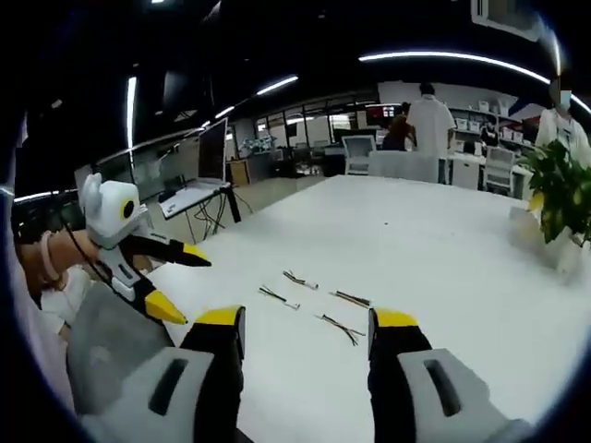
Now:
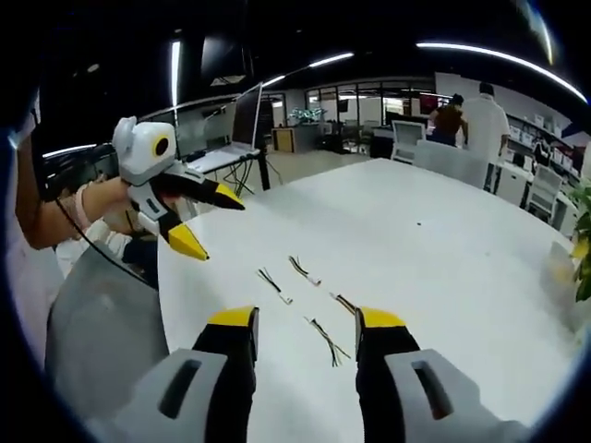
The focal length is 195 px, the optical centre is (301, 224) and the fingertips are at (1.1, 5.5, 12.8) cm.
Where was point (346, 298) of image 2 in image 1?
[344, 292]
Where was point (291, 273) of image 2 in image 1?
[290, 284]
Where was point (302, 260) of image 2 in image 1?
[295, 272]
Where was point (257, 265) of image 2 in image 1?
[257, 285]
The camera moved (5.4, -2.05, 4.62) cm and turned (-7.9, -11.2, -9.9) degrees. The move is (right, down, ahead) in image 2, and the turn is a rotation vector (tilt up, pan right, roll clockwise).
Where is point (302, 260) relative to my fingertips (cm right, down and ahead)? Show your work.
Match in image 1: (295, 272)
Lens distortion: small
Corrected for the turn = (295, 272) rotated by (7.9, 11.2, 9.9) degrees = (327, 246)
Shift in x = 327 - 302 = 25 px
Pixels from centre = 327 - 301 = 26 px
Depth = (focal length * move right - pixels from centre * move ahead) / shift = (195 * 5.4 - 26 * 4.62) / 25 = (1053 - 120.12) / 25 = 932.88 / 25 = 37.3 cm
Right of the camera: about 0.1 cm
Down from the camera: about 7.1 cm
Offset = (right, down, depth) - fingertips = (0.1, 7.1, 37.3) - (1.1, 5.5, 12.8) = (-1.0, 1.6, 24.5) cm
Would closing now pinch that exact spot? no
